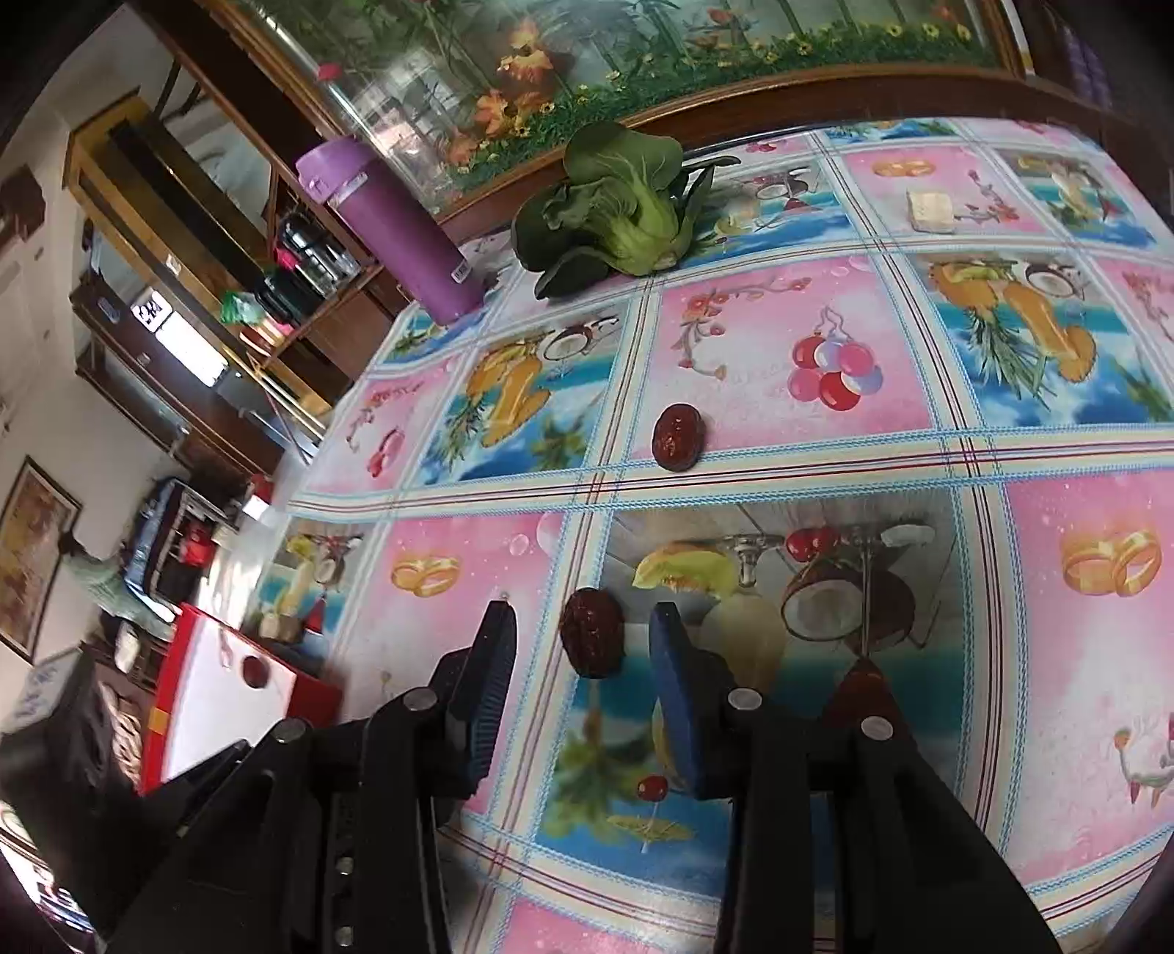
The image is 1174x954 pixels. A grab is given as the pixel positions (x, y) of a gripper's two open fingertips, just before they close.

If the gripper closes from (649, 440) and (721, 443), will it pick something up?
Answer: Yes

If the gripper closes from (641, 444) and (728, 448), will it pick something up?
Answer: Yes

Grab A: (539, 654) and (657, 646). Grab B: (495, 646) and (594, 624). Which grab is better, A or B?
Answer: A

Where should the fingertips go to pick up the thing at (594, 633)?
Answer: [[542, 644], [656, 625]]

